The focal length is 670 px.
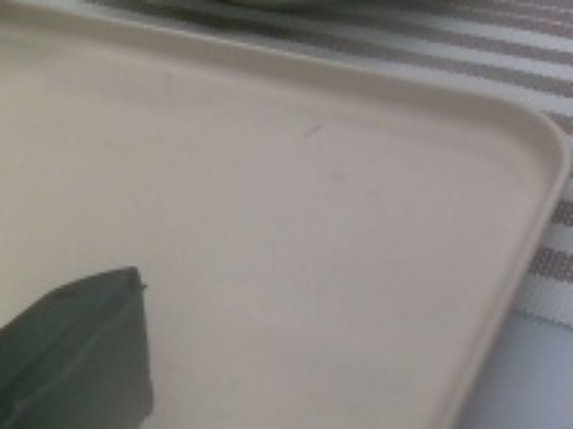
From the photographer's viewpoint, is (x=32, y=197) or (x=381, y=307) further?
(x=32, y=197)

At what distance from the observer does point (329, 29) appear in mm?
297

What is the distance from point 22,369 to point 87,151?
0.627 feet

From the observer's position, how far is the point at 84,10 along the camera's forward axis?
35.0 centimetres

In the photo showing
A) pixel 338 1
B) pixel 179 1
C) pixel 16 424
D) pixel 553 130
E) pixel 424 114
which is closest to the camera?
pixel 16 424

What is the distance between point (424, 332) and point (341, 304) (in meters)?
0.02

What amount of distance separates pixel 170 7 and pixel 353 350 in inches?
8.97

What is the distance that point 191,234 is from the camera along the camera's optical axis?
0.687 feet

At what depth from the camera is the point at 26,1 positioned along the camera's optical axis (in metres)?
0.37

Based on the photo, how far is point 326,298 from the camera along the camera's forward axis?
182mm

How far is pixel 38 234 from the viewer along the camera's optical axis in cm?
22.1

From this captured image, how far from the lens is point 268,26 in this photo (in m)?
0.31

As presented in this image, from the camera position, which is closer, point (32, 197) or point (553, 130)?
point (553, 130)

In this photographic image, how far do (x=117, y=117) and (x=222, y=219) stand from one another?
77mm

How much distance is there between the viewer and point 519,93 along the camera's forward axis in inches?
9.47

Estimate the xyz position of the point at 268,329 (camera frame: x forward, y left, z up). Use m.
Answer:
(0.178, 0.004, -0.031)

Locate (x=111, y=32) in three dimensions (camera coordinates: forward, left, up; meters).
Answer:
(0.305, 0.073, 0.078)

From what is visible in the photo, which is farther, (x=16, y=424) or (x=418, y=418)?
(x=418, y=418)

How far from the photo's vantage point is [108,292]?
84 mm

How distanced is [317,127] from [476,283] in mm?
90

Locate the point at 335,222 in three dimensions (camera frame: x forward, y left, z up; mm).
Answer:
(203, -16, -2)

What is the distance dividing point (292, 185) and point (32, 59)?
6.09 inches

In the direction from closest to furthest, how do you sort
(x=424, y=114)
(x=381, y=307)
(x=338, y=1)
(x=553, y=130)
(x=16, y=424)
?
(x=16, y=424) → (x=381, y=307) → (x=553, y=130) → (x=424, y=114) → (x=338, y=1)
